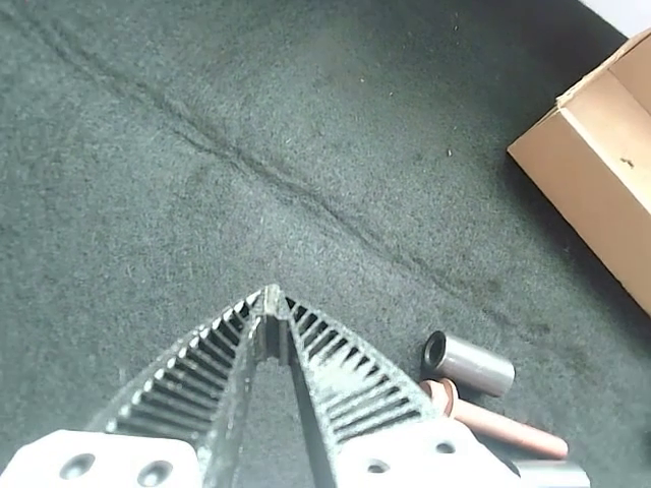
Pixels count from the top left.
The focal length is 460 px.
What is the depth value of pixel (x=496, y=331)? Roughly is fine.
28 centimeters
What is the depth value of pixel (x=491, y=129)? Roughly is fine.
36 centimeters
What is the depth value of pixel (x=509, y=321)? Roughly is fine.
29 centimeters
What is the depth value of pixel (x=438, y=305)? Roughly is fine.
28 centimeters
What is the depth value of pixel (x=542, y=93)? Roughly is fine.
40 centimeters
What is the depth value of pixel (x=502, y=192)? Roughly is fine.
33 centimeters
